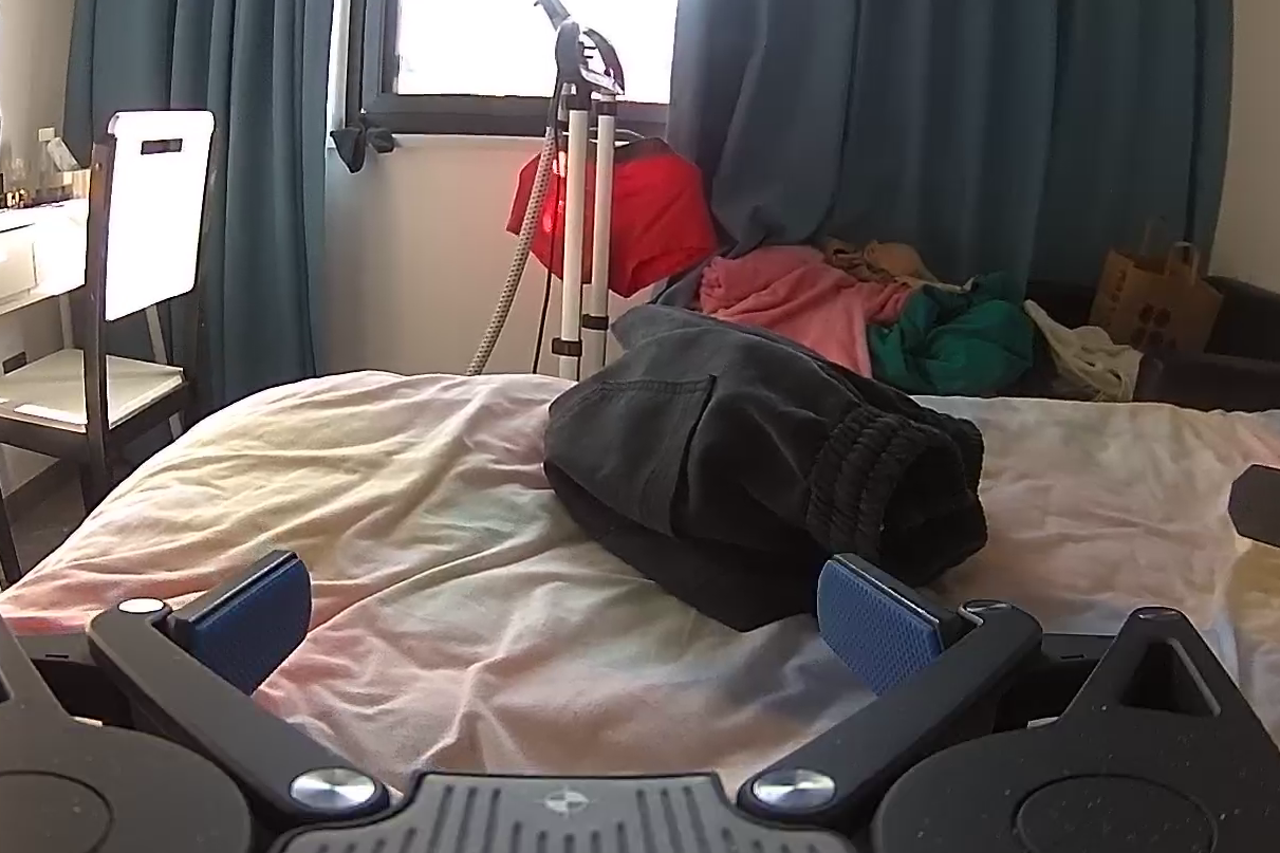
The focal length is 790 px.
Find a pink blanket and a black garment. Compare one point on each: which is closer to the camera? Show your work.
Pink blanket: at (784, 290), depth ≈ 155.1 cm
Black garment: at (720, 457), depth ≈ 46.3 cm
Comparison: 46.3 < 155.1
Closer to the camera: black garment
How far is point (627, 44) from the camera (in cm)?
179.4
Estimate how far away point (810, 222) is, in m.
1.727
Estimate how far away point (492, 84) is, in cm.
189.0
